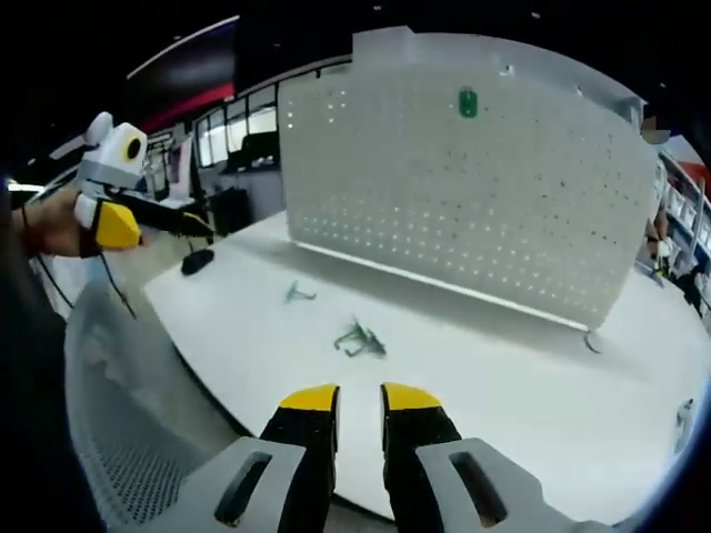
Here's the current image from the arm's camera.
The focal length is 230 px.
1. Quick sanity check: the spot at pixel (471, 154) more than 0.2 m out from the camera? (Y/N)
Y
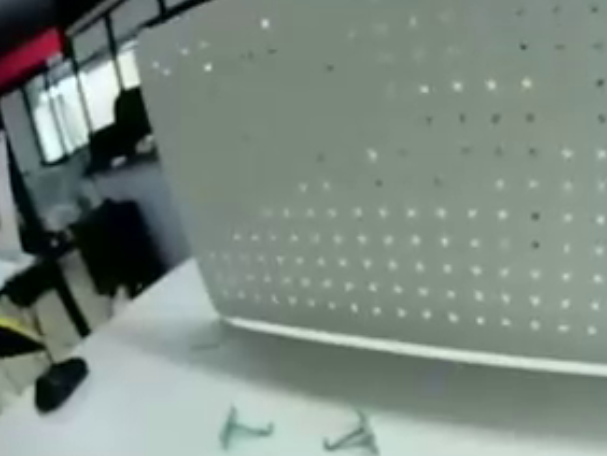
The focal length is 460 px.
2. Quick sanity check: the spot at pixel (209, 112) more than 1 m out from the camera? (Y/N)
N
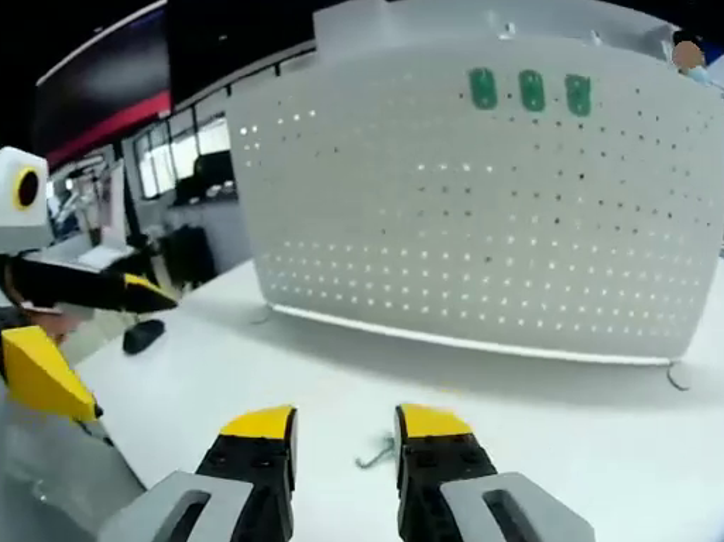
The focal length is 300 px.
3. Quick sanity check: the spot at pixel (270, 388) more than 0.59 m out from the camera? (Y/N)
N
